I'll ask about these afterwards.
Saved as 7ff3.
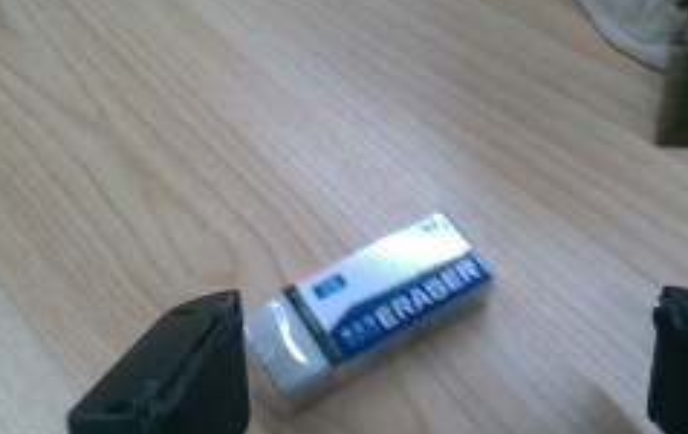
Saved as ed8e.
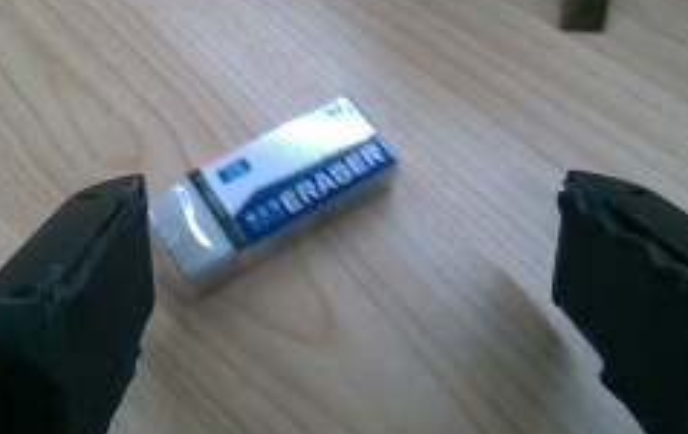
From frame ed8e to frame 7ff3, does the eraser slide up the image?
no

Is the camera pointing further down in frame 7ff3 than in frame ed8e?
no

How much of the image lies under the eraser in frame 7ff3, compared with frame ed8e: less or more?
less

